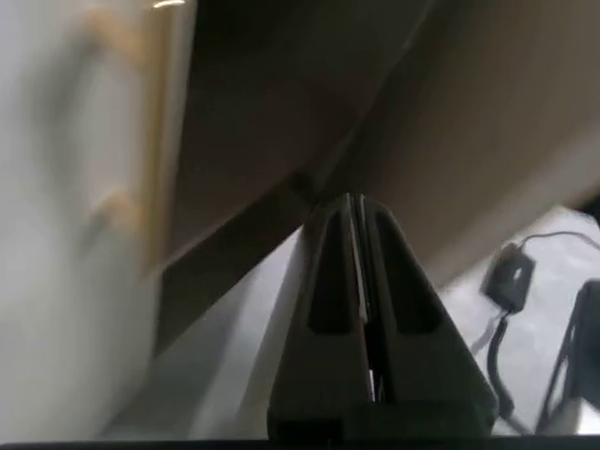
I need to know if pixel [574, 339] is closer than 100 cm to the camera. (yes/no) yes
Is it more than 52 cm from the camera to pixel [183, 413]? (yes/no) yes
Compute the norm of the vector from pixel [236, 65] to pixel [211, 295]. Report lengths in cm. 34.7
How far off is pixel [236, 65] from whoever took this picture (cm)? 55.7
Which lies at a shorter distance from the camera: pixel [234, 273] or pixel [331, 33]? pixel [331, 33]
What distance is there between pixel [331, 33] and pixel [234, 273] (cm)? 40.0
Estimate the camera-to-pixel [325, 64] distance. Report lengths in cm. 55.7
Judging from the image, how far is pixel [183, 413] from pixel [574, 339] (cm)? 58.2
